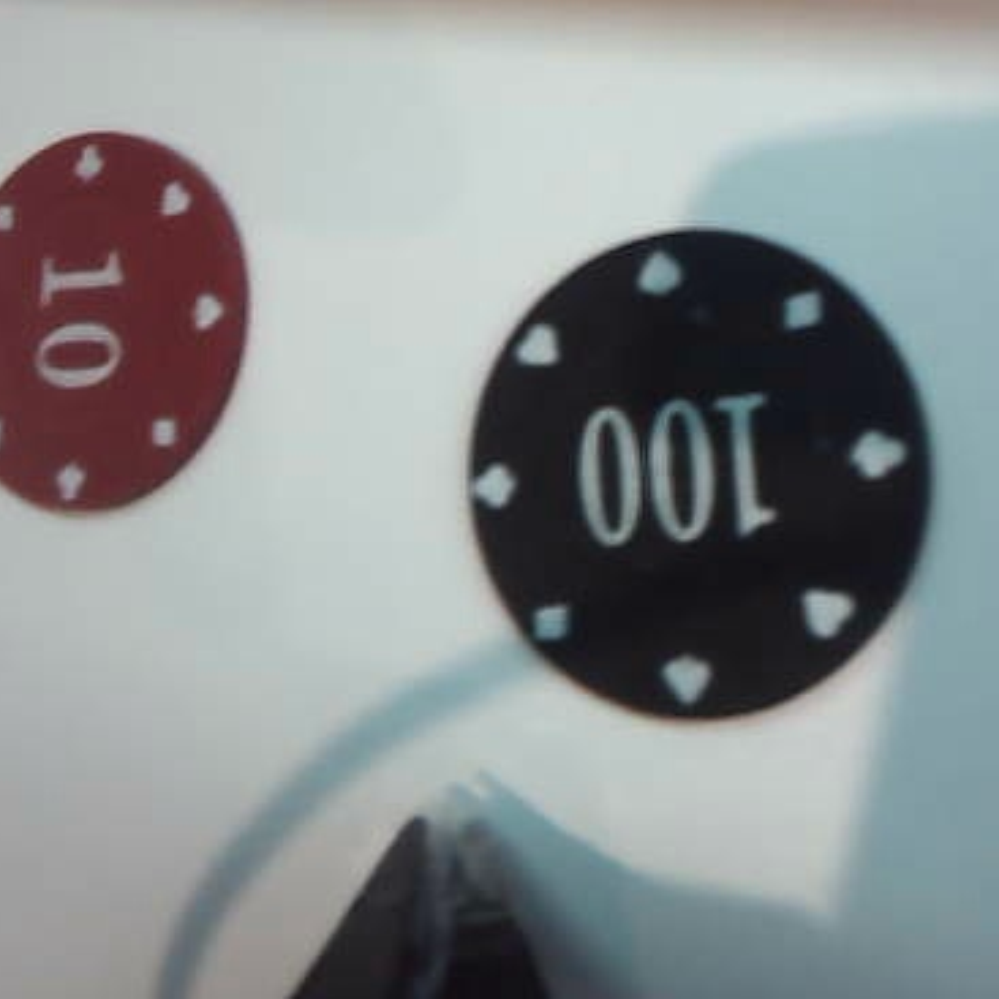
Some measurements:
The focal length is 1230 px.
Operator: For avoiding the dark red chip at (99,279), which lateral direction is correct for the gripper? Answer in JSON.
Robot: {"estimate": "right"}
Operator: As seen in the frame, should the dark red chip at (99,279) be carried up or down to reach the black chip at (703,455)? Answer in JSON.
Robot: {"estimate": "down"}
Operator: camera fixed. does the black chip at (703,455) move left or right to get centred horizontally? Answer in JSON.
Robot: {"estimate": "left"}
